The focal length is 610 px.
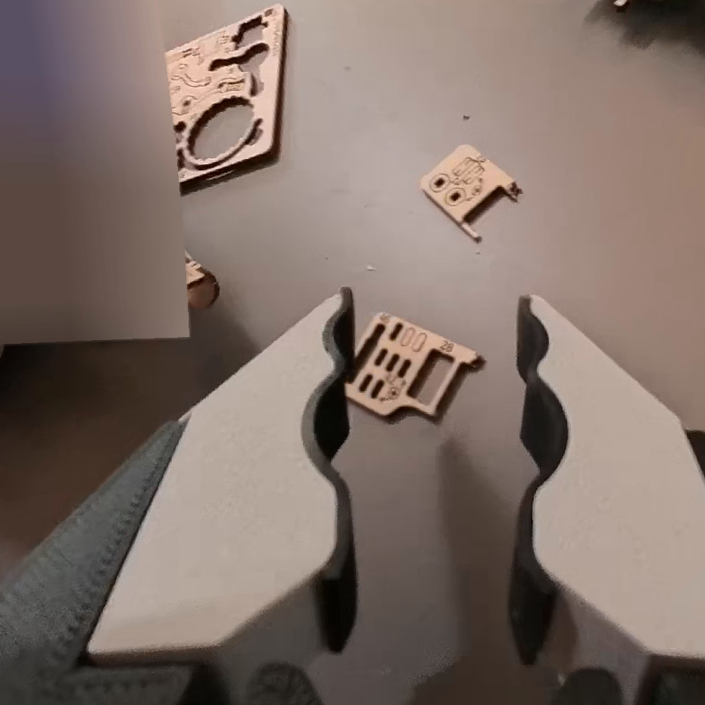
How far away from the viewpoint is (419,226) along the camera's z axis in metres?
0.201

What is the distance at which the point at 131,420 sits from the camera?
0.745 ft

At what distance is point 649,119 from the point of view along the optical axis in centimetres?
17.5

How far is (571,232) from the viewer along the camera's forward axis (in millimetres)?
173

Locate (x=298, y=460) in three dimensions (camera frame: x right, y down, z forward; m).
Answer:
(-0.007, 0.015, 0.088)

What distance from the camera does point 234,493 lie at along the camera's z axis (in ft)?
0.275

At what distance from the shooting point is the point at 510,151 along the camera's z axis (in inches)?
7.68

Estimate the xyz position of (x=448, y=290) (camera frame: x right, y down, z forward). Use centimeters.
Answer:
(3.1, -2.0, 18.5)

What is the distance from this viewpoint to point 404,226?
20.4 cm

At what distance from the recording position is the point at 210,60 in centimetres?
29.2

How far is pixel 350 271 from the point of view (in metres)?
0.207
